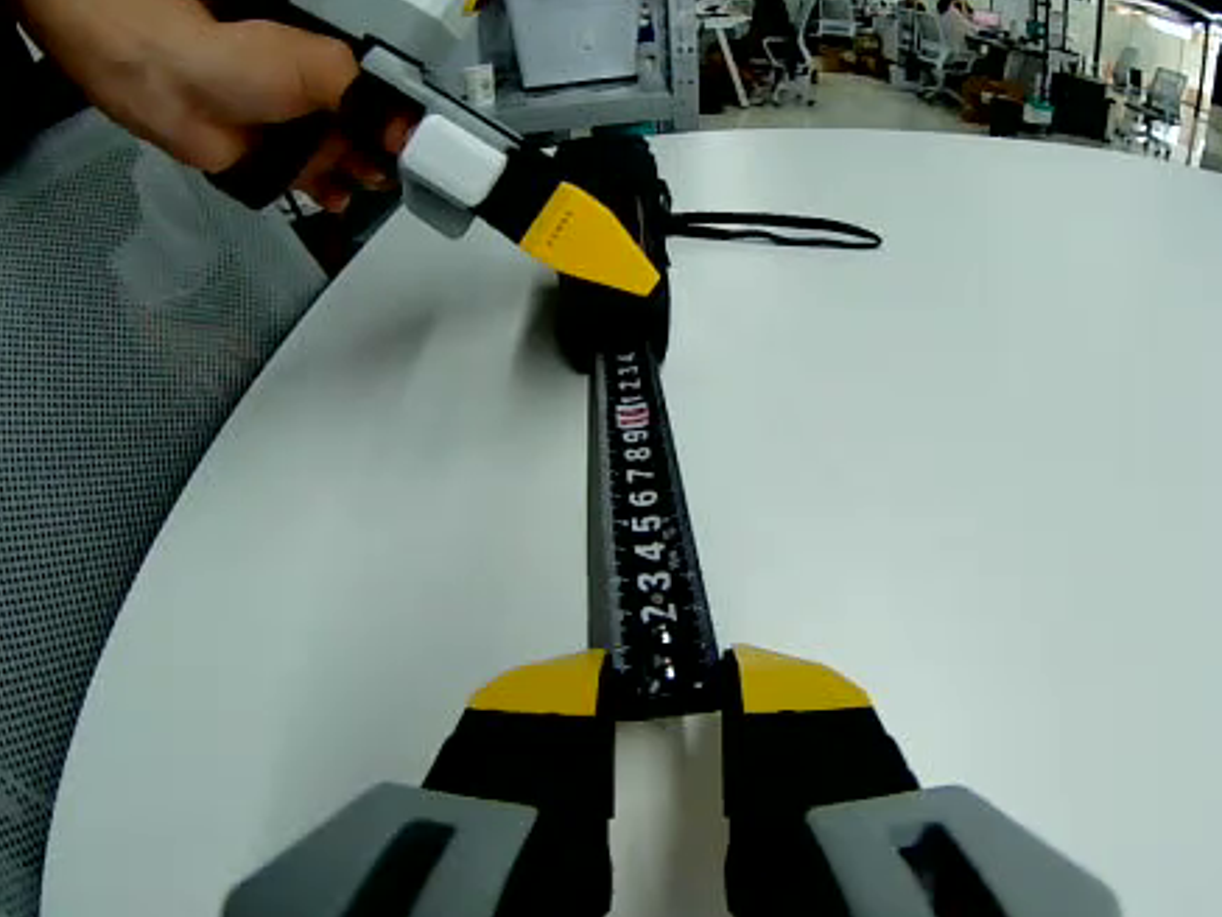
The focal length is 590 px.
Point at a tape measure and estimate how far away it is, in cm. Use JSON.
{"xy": [650, 605], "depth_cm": 12.7}
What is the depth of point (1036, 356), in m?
0.237
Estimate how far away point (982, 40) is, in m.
4.069
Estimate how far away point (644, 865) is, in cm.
9.5
